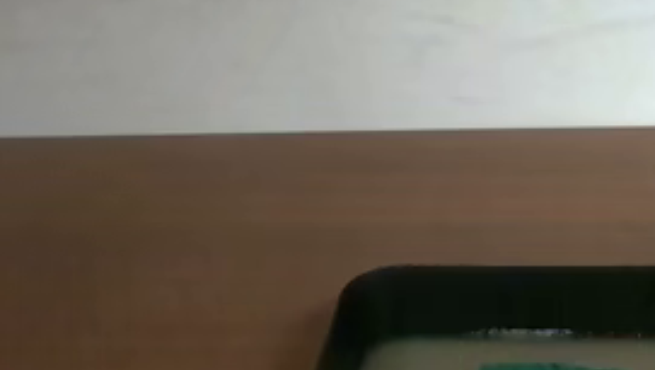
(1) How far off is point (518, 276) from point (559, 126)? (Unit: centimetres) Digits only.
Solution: 28.2
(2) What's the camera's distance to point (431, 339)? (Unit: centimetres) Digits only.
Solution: 38.0
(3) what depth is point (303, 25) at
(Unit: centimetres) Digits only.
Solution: 62.1
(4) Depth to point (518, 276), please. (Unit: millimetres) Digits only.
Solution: 360
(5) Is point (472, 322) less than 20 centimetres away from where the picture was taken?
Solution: No.
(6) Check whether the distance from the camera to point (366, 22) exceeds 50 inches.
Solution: No.
